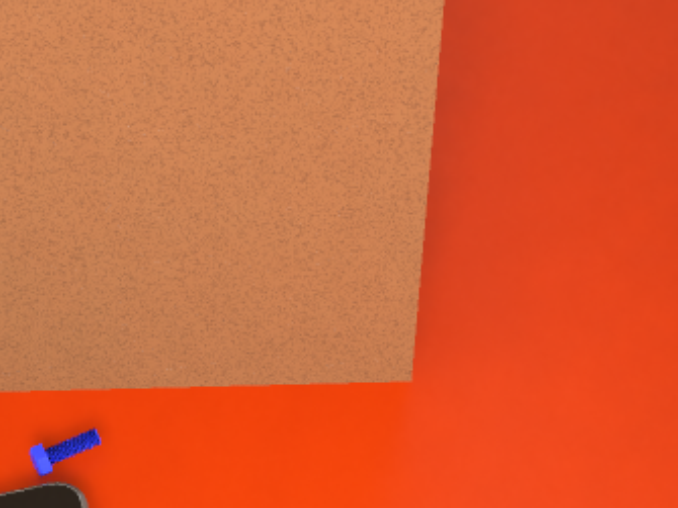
Which one is more distant from the lens: the spot at column 446, row 260 or the spot at column 379, row 158? Format: JSON
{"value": "spot at column 446, row 260"}
Depth-wise, the spot at column 336, row 373 or the spot at column 5, row 160: which comes first? Format: JSON
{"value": "spot at column 5, row 160"}
From where this photo was taken, how far away is the spot at column 385, row 221 (centimetres)? Format: JSON
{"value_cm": 47.3}
Under 100 centimetres from the camera, the bolt at column 61, row 452? Format: JSON
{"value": true}
